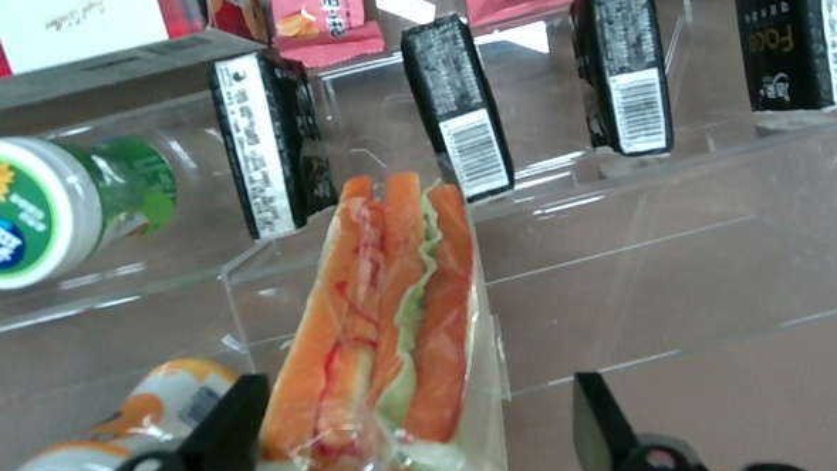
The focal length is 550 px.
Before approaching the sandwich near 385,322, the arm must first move 0.4 inches left and 0.8 inches up.
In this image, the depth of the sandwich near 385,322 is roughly 5.8 inches.
